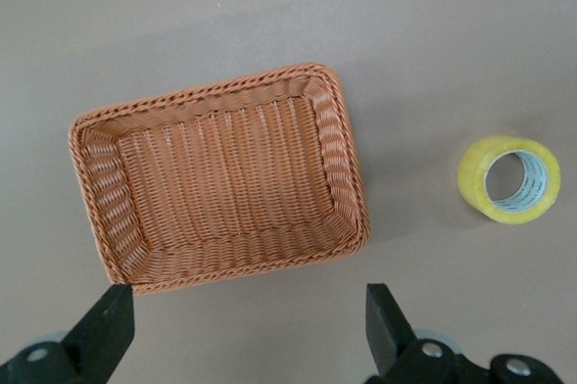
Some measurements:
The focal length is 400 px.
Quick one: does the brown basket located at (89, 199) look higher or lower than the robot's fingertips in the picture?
higher
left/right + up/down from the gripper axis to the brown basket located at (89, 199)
left 8.8 in, then down 1.5 in
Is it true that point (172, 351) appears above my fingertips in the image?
nope
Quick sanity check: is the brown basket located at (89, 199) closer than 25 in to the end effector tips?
yep
